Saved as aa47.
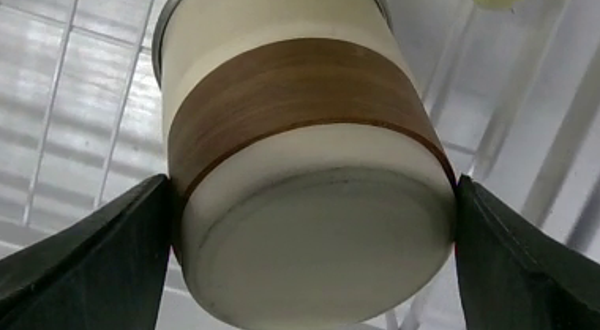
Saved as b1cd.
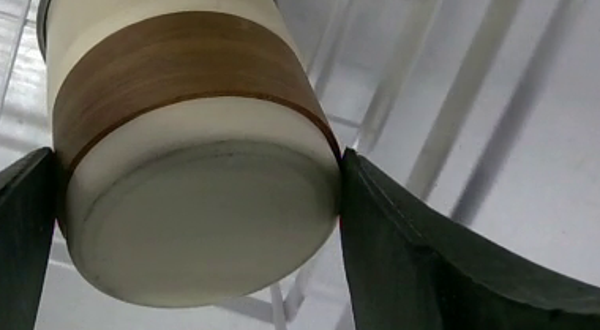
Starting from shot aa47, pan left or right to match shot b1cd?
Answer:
Right
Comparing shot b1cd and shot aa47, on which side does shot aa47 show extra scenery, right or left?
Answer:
Left
